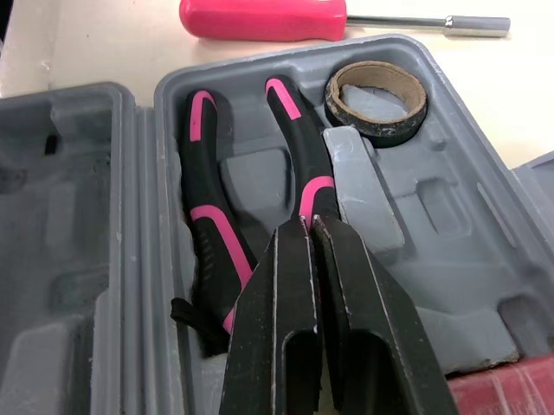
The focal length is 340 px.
**If the tape roll were shoved to the left across the picture, would it head toward the edge or the middle?**
The middle

**If you read the photo like a line of English text, does the tape roll come before or after the middle?**
After

